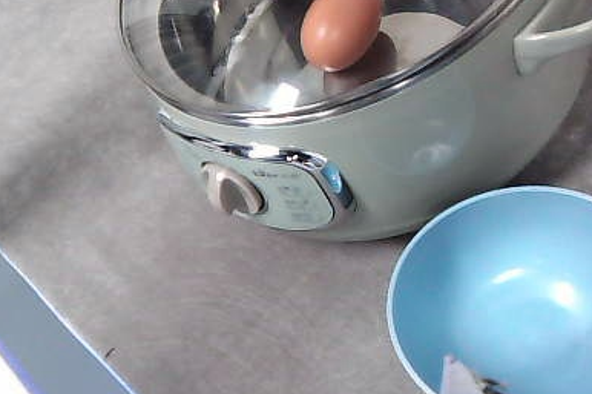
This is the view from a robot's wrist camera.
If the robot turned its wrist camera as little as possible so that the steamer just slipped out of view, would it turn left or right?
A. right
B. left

B

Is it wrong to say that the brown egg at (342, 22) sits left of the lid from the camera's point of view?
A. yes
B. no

A

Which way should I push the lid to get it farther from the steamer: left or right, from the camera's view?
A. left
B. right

A

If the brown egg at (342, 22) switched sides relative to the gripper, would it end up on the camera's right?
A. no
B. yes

A

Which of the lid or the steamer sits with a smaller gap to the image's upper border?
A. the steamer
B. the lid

B

